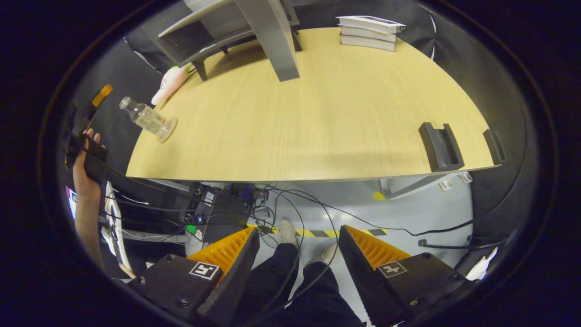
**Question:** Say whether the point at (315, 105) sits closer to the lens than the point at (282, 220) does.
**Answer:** yep

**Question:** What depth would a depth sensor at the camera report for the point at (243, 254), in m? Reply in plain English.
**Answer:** Roughly 0.093 m.

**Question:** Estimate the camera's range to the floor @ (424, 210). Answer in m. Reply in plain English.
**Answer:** Close to 0.706 m.

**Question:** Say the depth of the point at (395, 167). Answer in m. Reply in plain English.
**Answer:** Its depth is about 0.168 m.

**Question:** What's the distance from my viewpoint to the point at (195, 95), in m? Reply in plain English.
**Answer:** I'd estimate 0.383 m.

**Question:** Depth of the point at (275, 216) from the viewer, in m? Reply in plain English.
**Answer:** 1.032 m, roughly.

